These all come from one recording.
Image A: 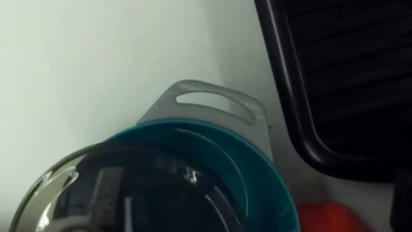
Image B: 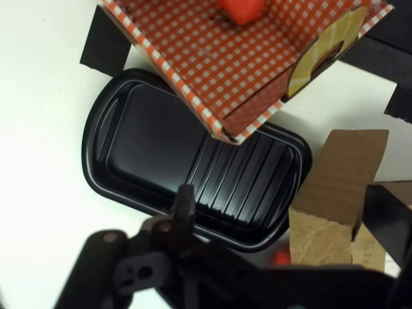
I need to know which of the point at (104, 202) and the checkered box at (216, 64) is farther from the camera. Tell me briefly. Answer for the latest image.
The more distant is the point at (104, 202).
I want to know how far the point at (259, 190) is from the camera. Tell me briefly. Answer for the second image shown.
Its depth is about 377 millimeters.
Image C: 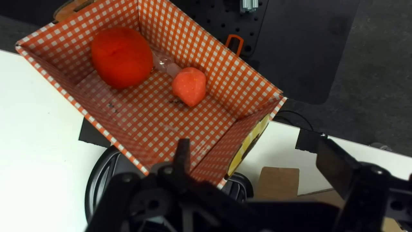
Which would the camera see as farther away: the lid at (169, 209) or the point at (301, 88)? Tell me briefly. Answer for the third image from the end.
The point at (301, 88) is further away.
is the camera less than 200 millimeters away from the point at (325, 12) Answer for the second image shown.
no
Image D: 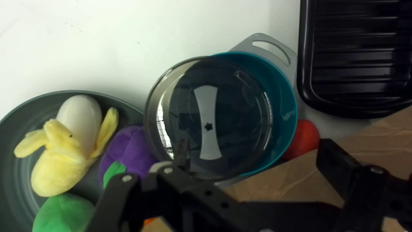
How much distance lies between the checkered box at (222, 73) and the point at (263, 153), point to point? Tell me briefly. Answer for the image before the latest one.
That's roughly 153 millimeters.
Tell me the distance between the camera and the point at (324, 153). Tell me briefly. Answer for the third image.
The camera is 149 millimeters from the point at (324, 153).
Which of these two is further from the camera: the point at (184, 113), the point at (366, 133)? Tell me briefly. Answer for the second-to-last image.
Looks like the point at (366, 133).
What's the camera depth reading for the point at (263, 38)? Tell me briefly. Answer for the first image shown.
Roughly 286 millimeters from the viewpoint.
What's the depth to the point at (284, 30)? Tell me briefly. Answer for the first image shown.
Its depth is about 280 millimeters.
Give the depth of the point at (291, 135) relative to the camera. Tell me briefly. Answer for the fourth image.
It's about 210 millimeters away.
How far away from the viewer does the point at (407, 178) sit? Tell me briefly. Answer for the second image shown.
358 millimeters from the camera.
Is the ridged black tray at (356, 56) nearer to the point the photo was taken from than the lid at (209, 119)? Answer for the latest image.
no
